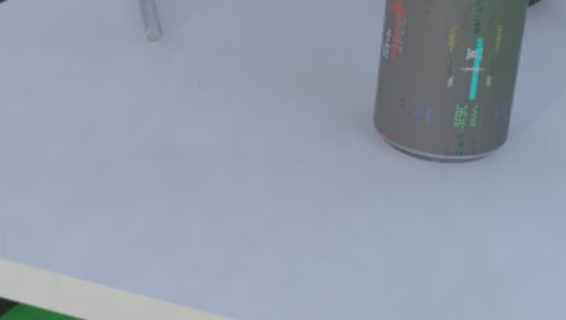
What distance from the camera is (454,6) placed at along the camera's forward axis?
1.426ft

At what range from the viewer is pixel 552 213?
436 millimetres

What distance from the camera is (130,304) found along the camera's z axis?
0.38 metres

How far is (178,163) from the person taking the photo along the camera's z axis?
452 mm

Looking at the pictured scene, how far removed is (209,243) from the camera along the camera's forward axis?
1.319ft

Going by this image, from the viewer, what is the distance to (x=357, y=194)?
43.9 centimetres

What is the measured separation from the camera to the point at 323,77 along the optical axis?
534 millimetres

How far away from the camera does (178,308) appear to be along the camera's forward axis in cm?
37.0

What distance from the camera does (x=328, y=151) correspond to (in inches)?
18.44
